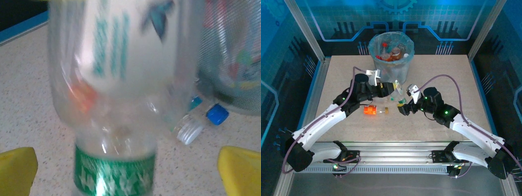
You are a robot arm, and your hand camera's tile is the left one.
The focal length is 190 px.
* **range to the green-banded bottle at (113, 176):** 8.3 cm.
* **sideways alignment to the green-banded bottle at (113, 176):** 0.6 cm left.
